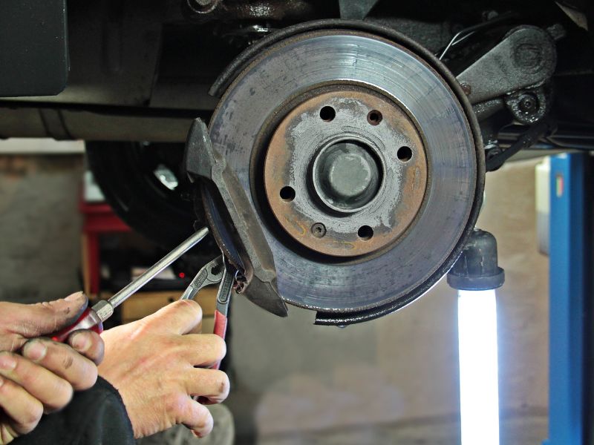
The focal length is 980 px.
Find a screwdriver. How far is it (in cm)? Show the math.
Position in the image: (122, 295)
Edge pixels: (59, 341), (207, 230)
Span in pixels = √((207 - 59)² + (341 - 230)²) = 185 px
Real span ≈ 15.0 cm
Distance from the camera = focal length × real span / span in pixels = 980 × 15.0 / 185 = 79.5 cm
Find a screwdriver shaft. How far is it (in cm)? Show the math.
Position in the image: (157, 268)
Edge pixels: (110, 304), (208, 228)
Span in pixels = √((208 - 110)² + (304 - 228)²) = 124 px
Real span ≈ 10.1 cm
Distance from the camera = focal length × real span / span in pixels = 980 × 10.1 / 124 = 79.8 cm
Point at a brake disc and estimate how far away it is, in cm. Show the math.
Position in the image: (352, 165)
Edge pixels: (303, 25), (401, 305)
Span in pixels = √((401 - 303)² + (305 - 25)²) = 297 px
Real span ≈ 25.0 cm
Distance from the camera = focal length × real span / span in pixels = 980 × 25.0 / 297 = 82.5 cm
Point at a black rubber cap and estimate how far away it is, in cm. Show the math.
Position in the image: (477, 265)
Edge pixels: (468, 290), (488, 233)
Span in pixels = √((488 - 468)² + (290 - 233)²) = 60 px
Real span ≈ 5.6 cm
Distance from the camera = focal length × real span / span in pixels = 980 × 5.6 / 60 = 91.5 cm
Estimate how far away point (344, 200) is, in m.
0.813
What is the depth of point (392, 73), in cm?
83.2
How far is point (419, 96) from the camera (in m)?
0.838
